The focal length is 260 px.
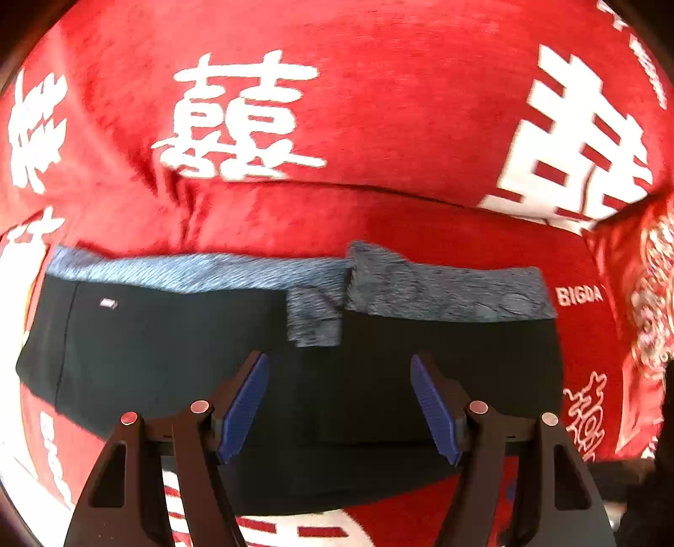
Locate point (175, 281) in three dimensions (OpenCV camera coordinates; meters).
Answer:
(-0.139, -0.004, 0.190)

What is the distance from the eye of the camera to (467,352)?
0.176m

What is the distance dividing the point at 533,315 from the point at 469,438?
185 mm

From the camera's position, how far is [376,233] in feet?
0.804

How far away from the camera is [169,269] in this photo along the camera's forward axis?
0.620 feet

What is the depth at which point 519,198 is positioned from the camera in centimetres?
23.3

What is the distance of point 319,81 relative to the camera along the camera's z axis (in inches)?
6.26

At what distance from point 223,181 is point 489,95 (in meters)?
0.270

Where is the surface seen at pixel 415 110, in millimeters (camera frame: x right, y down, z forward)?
(65, -148, 175)

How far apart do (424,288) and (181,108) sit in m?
0.279

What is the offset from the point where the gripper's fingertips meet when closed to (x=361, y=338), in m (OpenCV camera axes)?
(0.016, 0.002, 0.049)

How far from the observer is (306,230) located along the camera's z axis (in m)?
0.243

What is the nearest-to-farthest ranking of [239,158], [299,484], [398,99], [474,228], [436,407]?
[436,407], [299,484], [398,99], [239,158], [474,228]

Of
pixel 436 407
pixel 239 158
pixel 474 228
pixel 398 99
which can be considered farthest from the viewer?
pixel 474 228

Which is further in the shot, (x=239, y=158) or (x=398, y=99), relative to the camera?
(x=239, y=158)

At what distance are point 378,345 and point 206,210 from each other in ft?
0.764

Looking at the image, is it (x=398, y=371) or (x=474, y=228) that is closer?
(x=398, y=371)

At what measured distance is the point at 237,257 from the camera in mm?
199

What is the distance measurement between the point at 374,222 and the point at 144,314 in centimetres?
23.6

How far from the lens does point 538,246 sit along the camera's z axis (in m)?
0.268

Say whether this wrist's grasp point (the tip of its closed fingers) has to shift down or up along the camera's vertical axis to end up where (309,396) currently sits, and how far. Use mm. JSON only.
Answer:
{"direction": "down", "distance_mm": 41}

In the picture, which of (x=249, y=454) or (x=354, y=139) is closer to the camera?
(x=249, y=454)

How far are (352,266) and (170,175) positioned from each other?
21.6 centimetres

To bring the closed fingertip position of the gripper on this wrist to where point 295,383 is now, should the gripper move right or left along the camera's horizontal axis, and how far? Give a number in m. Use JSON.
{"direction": "left", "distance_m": 0.030}

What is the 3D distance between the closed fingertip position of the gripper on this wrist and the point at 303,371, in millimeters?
55

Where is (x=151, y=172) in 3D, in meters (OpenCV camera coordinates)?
(-0.201, -0.122, 0.204)

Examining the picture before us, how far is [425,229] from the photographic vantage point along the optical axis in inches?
9.93
